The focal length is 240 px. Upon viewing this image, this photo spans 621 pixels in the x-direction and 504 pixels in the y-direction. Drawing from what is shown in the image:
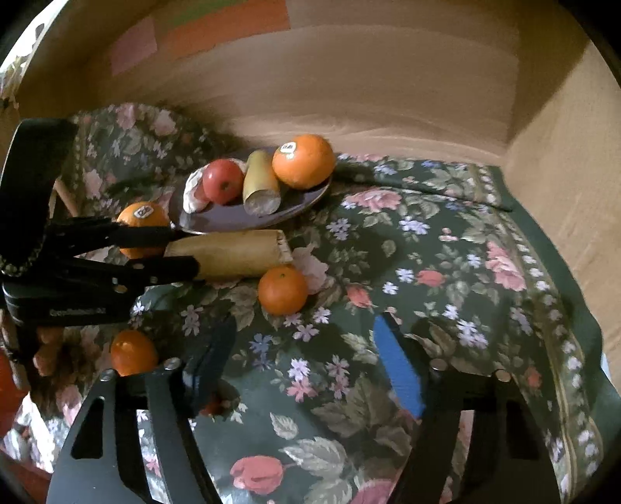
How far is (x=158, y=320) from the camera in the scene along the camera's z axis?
6.43 inches

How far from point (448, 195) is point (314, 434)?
0.274 metres

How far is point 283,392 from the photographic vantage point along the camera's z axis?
0.399 ft

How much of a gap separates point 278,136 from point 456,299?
327 mm

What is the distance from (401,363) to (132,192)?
0.412 m

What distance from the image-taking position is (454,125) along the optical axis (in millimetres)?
246

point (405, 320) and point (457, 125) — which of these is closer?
point (405, 320)

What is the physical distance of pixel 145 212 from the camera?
18.3cm

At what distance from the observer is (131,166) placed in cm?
27.9

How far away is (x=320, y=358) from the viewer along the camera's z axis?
5.30 inches

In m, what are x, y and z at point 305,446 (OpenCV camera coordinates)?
(0.001, 0.099, 0.097)

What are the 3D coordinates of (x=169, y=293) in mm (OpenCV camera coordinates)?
(-117, 32, 184)

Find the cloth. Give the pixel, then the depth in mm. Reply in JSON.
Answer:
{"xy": [446, 252], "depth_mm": 187}

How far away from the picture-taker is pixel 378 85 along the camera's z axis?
24.4cm

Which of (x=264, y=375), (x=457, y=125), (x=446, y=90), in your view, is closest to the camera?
(x=264, y=375)

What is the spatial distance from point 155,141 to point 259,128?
16.4 centimetres

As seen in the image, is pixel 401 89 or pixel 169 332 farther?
pixel 401 89

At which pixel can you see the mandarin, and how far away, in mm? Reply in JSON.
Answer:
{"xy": [283, 290], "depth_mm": 149}

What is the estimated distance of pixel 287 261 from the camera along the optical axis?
0.171 meters
